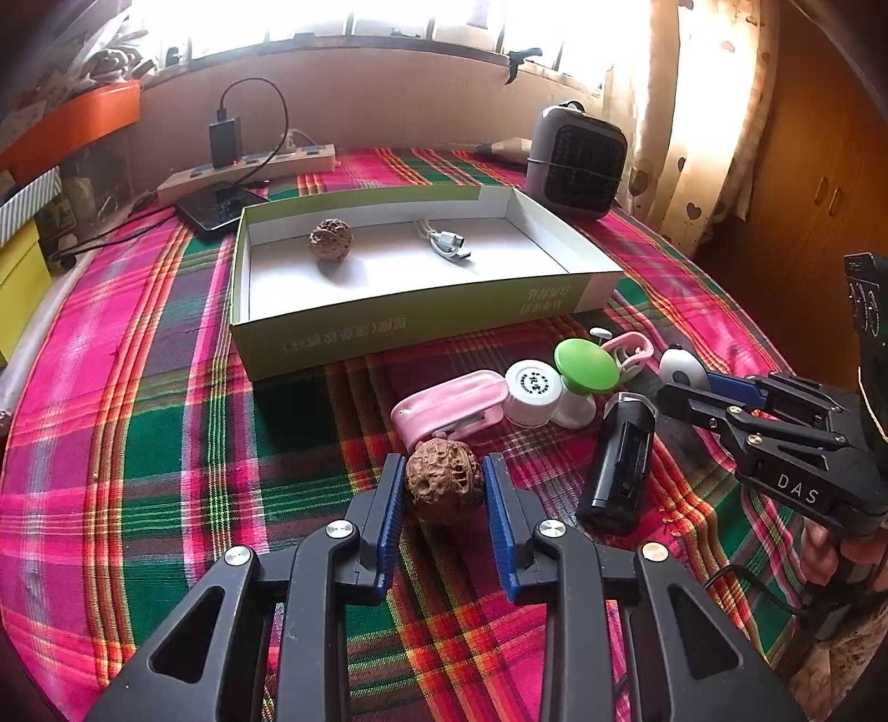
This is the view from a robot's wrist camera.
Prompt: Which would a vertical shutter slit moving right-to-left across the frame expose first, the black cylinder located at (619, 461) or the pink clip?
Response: the black cylinder

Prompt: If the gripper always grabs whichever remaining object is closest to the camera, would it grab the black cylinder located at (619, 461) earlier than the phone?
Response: yes

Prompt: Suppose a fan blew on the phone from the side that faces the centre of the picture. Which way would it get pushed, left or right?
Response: left

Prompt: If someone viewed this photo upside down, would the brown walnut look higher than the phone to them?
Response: yes

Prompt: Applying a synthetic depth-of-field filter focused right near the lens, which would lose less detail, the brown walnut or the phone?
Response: the brown walnut

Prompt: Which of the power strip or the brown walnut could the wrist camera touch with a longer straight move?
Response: the power strip

